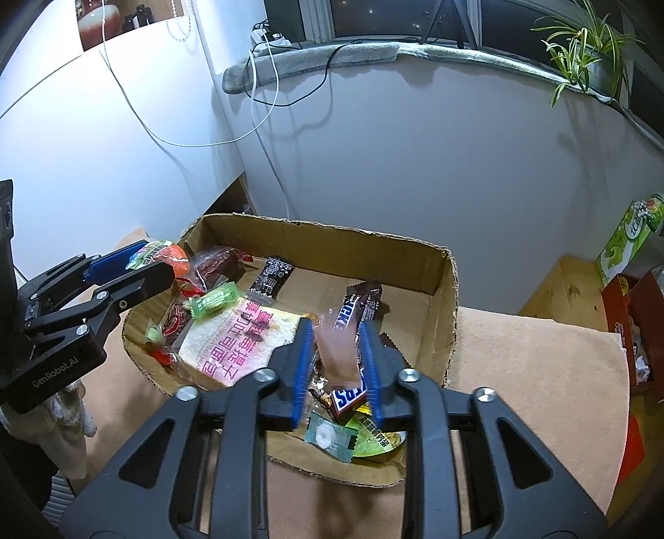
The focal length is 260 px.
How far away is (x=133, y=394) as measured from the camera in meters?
0.189

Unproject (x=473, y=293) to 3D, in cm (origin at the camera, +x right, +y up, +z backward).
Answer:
(46.0, -10.3, -75.3)

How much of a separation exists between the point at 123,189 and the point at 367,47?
0.547m

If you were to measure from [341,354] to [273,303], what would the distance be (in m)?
0.117

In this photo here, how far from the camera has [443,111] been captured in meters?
0.403

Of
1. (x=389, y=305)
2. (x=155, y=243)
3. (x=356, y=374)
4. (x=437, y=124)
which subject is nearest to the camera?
(x=356, y=374)

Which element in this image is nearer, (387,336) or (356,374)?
(356,374)

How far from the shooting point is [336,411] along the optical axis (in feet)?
0.502

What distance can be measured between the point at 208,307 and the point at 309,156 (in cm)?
51.0

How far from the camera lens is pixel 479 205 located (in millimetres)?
523

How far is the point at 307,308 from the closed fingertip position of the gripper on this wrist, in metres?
0.108

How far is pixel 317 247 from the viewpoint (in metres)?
0.232

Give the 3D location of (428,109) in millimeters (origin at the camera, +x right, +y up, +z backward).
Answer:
(186, 300, -413)

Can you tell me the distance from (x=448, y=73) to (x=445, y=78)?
0.53 inches

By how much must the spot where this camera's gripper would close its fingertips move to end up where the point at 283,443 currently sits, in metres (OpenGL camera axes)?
(-0.035, -0.085, -0.007)

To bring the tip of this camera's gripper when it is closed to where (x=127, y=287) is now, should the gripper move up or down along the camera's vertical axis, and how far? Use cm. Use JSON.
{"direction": "up", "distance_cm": 2.2}

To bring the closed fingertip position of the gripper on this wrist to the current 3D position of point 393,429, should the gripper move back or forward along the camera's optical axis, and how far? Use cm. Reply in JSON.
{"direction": "back", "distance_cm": 6.3}

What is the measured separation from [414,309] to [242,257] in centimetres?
17.8

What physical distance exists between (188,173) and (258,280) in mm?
455

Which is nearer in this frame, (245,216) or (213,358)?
(213,358)

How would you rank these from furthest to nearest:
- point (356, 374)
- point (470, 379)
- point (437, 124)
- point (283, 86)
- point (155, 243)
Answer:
point (283, 86) → point (437, 124) → point (470, 379) → point (155, 243) → point (356, 374)

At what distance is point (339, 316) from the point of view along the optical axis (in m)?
0.198

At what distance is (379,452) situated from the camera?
0.124m

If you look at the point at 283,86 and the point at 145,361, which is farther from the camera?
the point at 283,86

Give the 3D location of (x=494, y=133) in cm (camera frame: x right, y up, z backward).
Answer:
(32.0, 25.7, -38.8)

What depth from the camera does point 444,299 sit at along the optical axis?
0.586ft

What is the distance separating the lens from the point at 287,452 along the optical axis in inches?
4.81
